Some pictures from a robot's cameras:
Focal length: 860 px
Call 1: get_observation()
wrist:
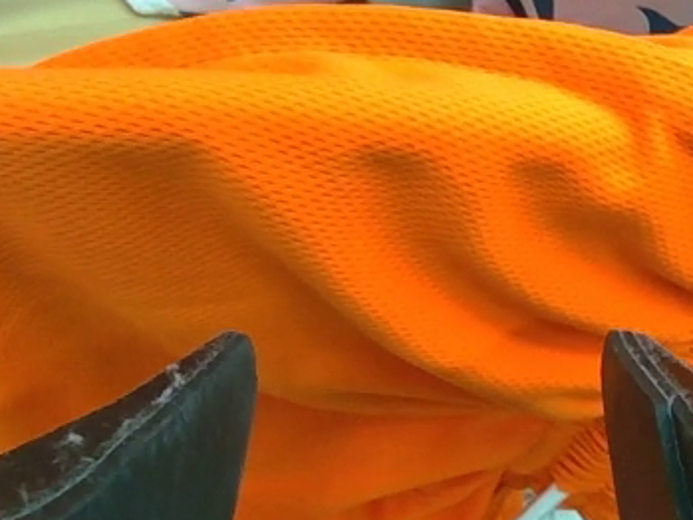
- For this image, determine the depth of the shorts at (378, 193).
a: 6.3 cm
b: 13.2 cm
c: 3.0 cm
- b
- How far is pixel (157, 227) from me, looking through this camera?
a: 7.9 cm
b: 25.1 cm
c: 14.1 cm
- c
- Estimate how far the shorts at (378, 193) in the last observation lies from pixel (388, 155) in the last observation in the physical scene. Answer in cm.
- 0.7 cm
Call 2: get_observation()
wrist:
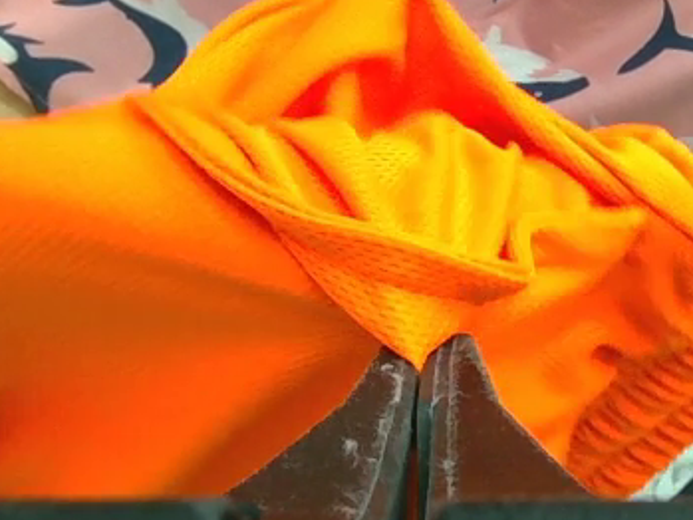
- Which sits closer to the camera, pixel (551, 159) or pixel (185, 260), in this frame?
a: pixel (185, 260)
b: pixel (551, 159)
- a
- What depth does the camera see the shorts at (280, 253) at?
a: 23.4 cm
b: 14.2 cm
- b
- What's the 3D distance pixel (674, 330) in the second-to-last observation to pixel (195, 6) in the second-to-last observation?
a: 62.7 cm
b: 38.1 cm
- b
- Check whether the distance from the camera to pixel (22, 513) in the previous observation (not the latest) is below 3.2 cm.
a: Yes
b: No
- b
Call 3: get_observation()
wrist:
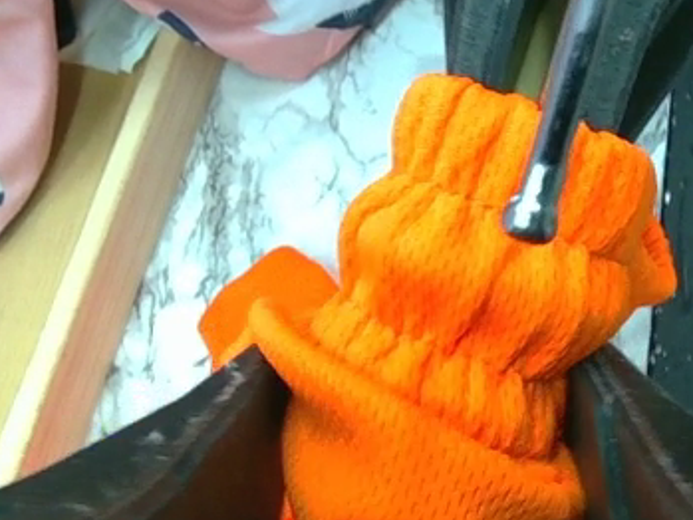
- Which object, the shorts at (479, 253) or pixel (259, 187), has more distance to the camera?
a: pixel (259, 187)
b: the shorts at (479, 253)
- a
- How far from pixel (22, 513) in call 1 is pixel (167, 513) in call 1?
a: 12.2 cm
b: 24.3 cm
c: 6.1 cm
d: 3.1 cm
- d
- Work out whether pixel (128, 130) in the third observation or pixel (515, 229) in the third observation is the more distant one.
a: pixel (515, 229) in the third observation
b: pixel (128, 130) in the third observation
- b
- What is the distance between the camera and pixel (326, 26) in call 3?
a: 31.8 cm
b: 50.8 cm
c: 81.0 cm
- b
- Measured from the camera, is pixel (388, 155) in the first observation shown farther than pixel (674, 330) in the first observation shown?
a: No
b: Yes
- a
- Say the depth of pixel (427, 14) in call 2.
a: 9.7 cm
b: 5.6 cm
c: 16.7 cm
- c
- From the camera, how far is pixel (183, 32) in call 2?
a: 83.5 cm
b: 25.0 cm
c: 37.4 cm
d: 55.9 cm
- d
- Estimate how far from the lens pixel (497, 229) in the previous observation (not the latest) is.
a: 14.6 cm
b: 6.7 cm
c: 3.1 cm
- a
